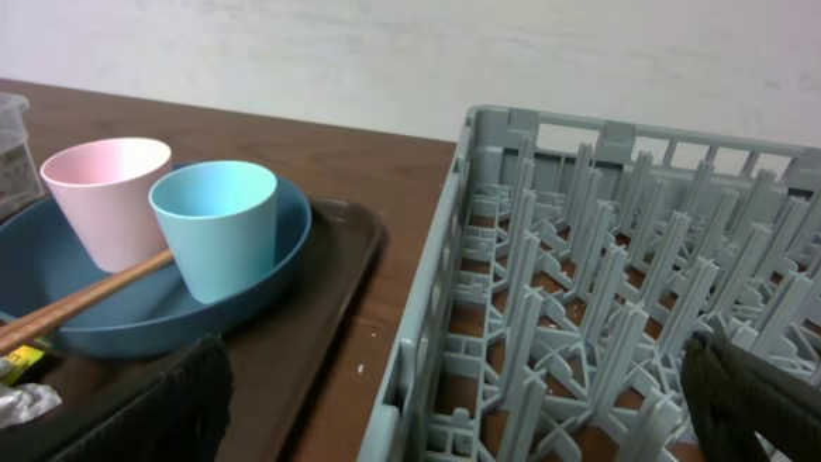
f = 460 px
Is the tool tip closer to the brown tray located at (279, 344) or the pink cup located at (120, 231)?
The brown tray is the closer one.

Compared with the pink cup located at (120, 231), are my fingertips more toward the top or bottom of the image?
The fingertips are nearer the bottom of the image than the pink cup located at (120, 231).

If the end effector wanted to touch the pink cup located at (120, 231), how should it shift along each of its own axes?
The TCP reaches the pink cup located at (120, 231) after a tool-frame translation of 224 mm to the left, 73 mm down and 201 mm forward.

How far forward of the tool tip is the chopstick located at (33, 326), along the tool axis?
Roughly 107 mm.

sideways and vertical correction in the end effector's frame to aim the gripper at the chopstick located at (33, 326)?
To center the chopstick located at (33, 326) on the tool axis, the gripper moves 206 mm to the left and 76 mm down.

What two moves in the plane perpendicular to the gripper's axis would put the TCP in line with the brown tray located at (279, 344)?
It's 112 mm to the left and 139 mm down in the gripper's frame.

